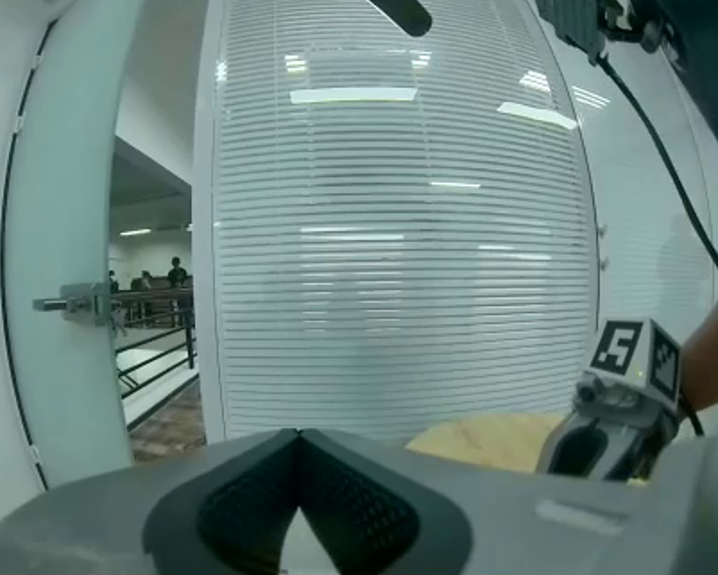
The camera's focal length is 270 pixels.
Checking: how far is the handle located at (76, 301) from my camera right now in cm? 29.3 centimetres.
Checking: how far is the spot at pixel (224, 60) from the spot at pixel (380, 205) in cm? 59.2 centimetres.
